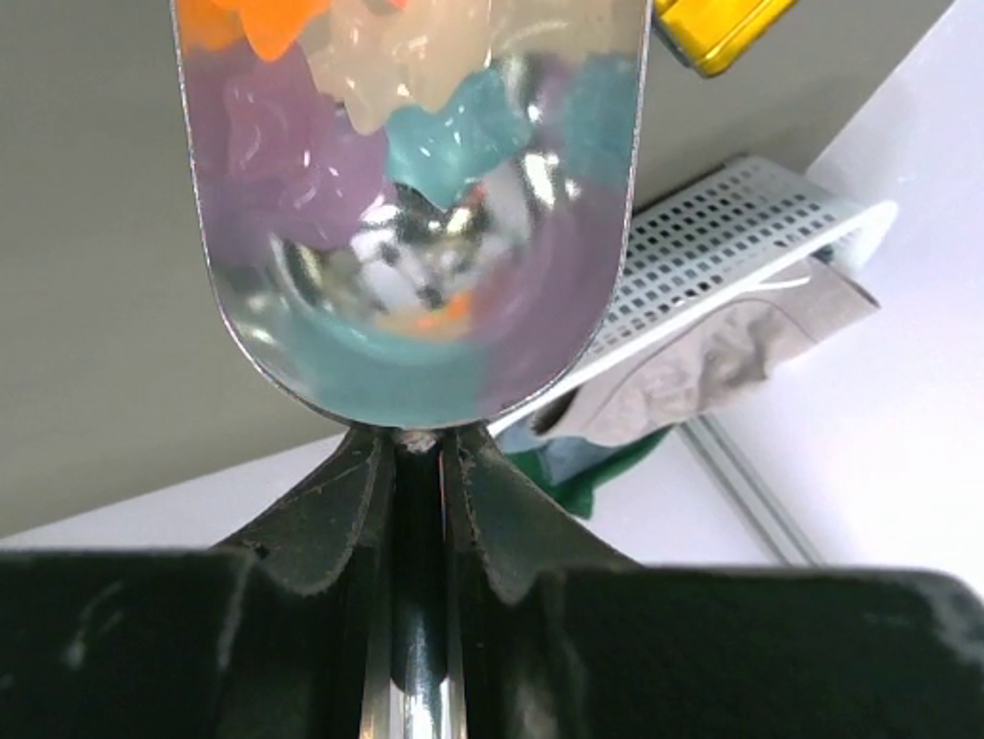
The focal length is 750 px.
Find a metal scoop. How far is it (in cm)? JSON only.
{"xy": [412, 16], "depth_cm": 10.1}
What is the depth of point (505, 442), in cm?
57.4
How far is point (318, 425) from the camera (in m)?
0.588
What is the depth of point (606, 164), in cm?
11.3
